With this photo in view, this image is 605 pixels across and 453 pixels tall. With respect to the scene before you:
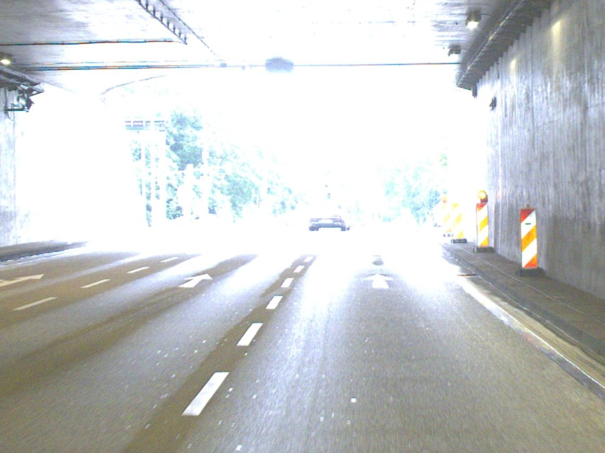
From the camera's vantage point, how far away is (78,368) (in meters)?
16.0

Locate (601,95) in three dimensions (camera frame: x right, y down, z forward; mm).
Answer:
(4195, -1826, 26098)

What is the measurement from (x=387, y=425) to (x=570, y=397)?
6.92 feet

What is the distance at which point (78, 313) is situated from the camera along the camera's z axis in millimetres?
23019

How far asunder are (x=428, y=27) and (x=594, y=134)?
52.1ft

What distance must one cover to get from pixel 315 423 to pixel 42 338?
24.7ft

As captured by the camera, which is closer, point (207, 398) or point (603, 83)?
point (207, 398)

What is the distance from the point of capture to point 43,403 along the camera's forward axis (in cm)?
1331

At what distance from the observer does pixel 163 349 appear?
1783cm

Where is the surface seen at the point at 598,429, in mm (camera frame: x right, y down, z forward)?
(1844, 1259, 11600)

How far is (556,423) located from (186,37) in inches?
1303

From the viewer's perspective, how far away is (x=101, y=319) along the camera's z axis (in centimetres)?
2193

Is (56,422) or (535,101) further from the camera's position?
(535,101)

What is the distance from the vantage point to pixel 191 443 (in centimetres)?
1117

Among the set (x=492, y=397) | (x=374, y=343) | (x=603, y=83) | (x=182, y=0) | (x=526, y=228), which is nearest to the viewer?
(x=492, y=397)

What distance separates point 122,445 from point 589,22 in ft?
56.3

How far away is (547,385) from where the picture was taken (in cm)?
1425

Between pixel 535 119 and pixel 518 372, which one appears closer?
pixel 518 372

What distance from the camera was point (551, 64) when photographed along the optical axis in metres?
32.8

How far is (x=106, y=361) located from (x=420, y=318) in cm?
545

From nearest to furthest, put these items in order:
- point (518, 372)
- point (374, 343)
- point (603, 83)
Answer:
point (518, 372) < point (374, 343) < point (603, 83)

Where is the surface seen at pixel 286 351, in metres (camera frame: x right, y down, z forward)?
(-0.15, 1.15, 17.37)

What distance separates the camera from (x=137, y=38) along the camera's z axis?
43.9 m
